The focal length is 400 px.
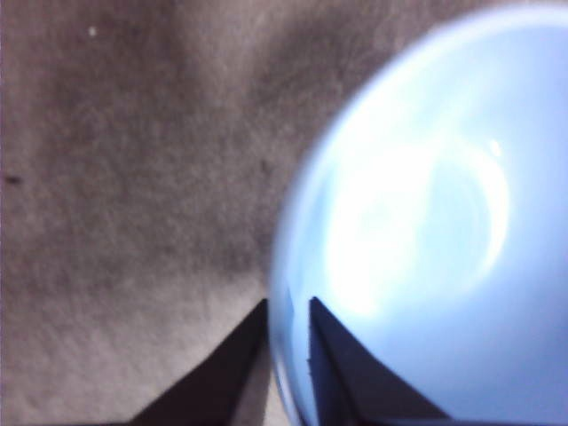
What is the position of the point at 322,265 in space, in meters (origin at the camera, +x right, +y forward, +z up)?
(0.011, 0.139, -0.018)

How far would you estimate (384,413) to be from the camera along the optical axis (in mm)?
68

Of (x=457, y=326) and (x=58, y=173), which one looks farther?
(x=457, y=326)

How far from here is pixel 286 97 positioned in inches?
5.45

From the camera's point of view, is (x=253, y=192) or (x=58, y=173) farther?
(x=253, y=192)

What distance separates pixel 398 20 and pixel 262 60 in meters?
0.056

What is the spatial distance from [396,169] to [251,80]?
0.194ft

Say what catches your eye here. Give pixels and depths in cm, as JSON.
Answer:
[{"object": "blue bowl", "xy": [425, 223], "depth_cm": 14.9}]

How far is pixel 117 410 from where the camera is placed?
5.20 inches

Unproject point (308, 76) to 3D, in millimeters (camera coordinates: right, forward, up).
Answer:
(6, 140, 48)

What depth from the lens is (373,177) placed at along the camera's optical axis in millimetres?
143

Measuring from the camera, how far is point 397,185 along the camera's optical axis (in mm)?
146

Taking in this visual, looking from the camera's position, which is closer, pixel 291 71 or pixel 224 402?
pixel 224 402

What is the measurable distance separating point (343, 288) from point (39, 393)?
10.2 cm

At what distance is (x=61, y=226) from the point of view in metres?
0.120

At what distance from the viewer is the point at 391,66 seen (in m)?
0.149

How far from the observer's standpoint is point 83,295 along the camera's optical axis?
124 millimetres

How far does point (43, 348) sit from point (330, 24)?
0.458ft
